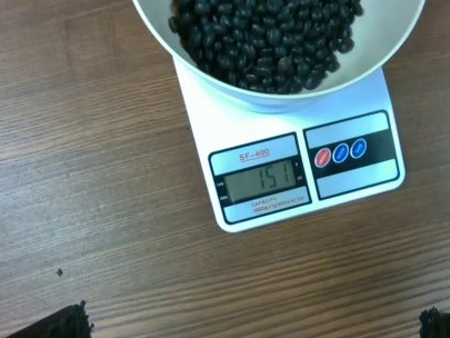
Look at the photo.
how to center the jaws on the white bowl seen at (383, 26)? left or right, up or down, how much
[centimetres]
Needs 7 centimeters to the right and 7 centimeters up to point at the white bowl seen at (383, 26).
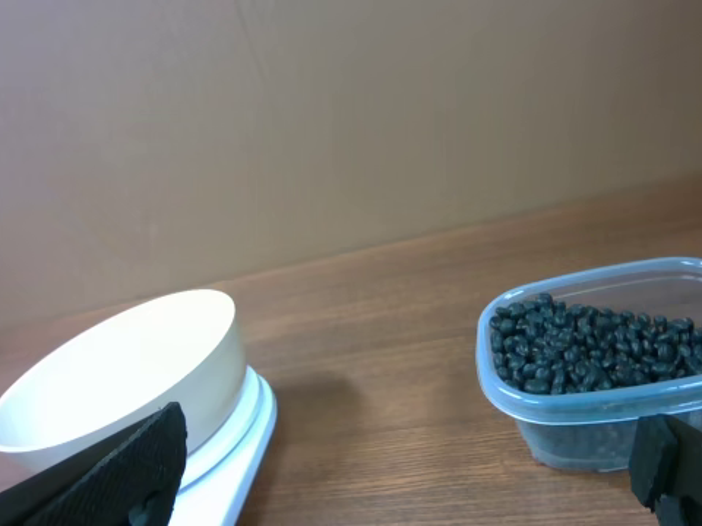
how to center the jaws on the small scale seen at (221, 468)? left or right, up or down, how much
[centimetres]
Needs 13 centimeters to the left and 19 centimeters down to point at the small scale seen at (221, 468).
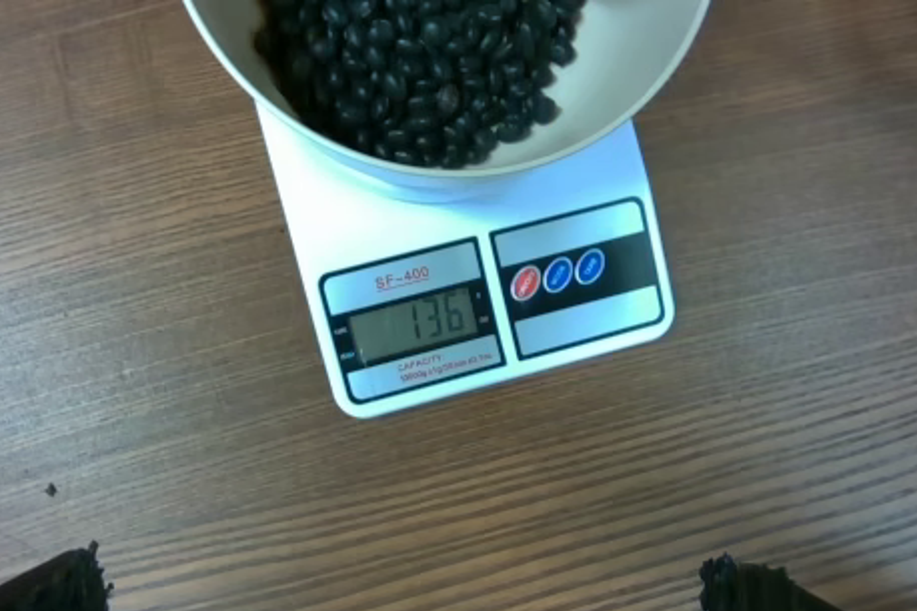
how to center the jaws on the white bowl seen at (635, 33)? left or right, up or down, how much
[centimetres]
Needs 7 centimeters to the right and 8 centimeters up to point at the white bowl seen at (635, 33).
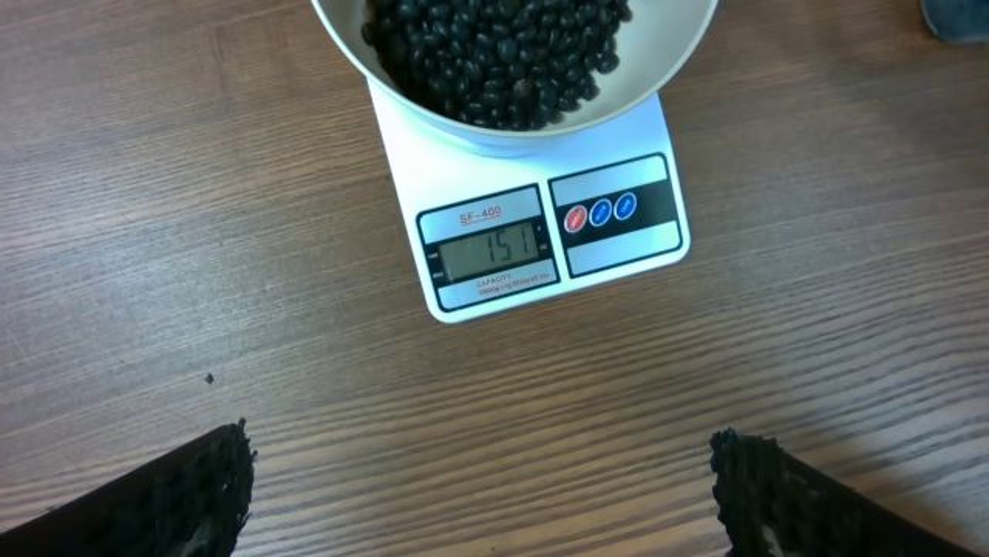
how to center the jaws on the white bowl seen at (657, 37)? left or right, up or down, how much
[centimetres]
Needs 7 centimeters to the right and 7 centimeters up to point at the white bowl seen at (657, 37).
